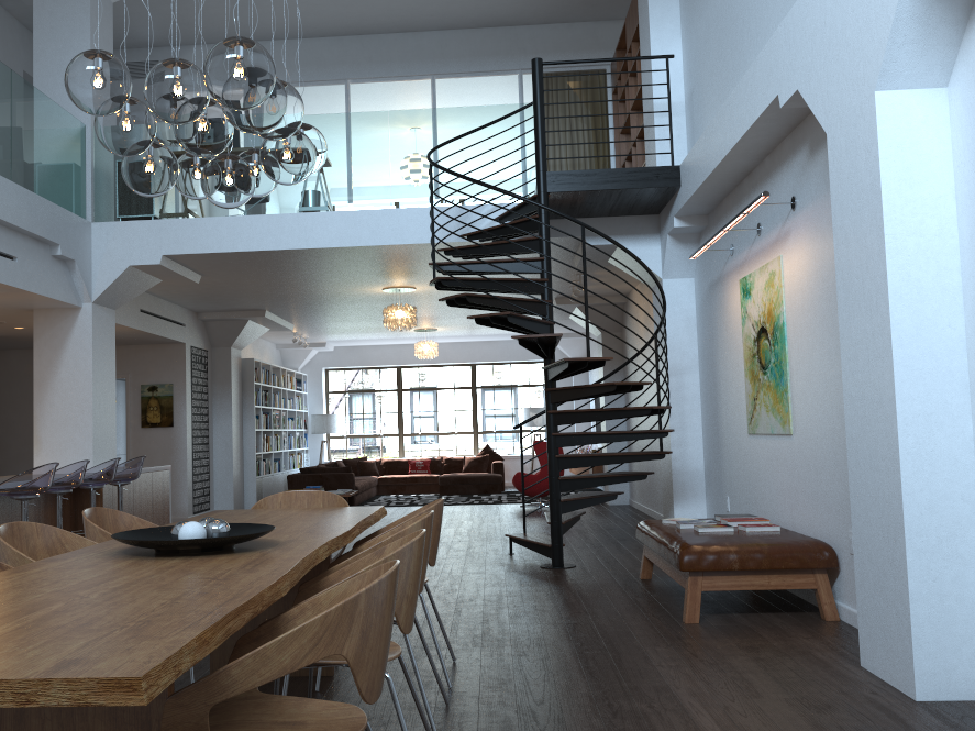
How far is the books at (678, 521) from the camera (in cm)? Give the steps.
Edges: (661, 521), (699, 521)
Real size ~ 27.3 cm
Size in the image = 699 - 661 = 38 px
Focal length ~ 970 px
Depth = focal length * real size / size in the image = 970 * 27.3 / 38 = 696.9 cm
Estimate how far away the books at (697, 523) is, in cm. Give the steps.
Edges: (677, 523), (717, 523)
Real size ~ 27.2 cm
Size in the image = 717 - 677 = 40 px
Depth = focal length * real size / size in the image = 970 * 27.2 / 40 = 659.6 cm
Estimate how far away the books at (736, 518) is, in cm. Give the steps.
Edges: (716, 518), (762, 519)
Real size ~ 33.4 cm
Size in the image = sqrt((762 - 716)**2 + (519 - 518)**2) = 46 px
Depth = focal length * real size / size in the image = 970 * 33.4 / 46 = 704.3 cm
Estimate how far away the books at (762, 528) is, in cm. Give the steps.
Edges: (740, 528), (781, 528)
Real size ~ 26.6 cm
Size in the image = 781 - 740 = 41 px
Depth = focal length * real size / size in the image = 970 * 26.6 / 41 = 629.3 cm
